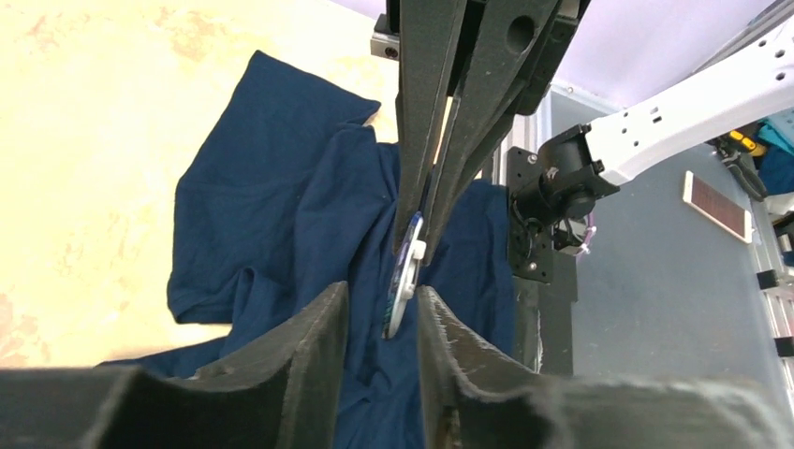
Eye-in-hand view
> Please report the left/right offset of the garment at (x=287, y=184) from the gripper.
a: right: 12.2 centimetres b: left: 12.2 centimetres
b
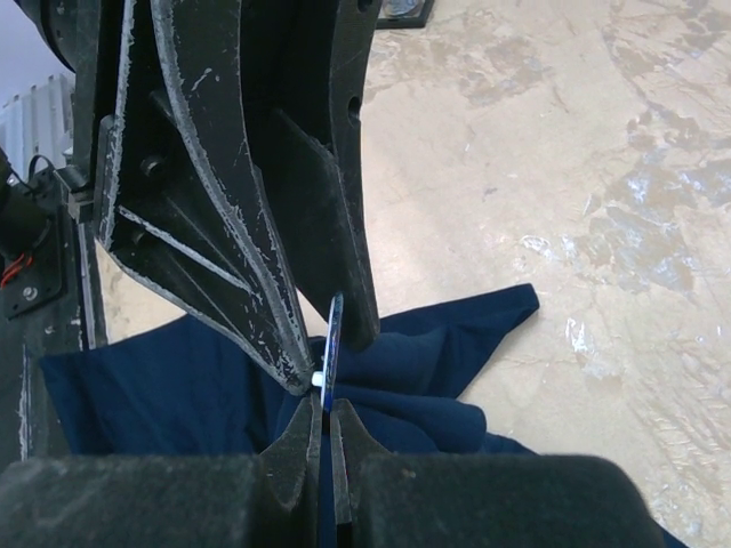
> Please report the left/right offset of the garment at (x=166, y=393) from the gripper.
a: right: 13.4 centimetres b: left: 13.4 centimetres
b
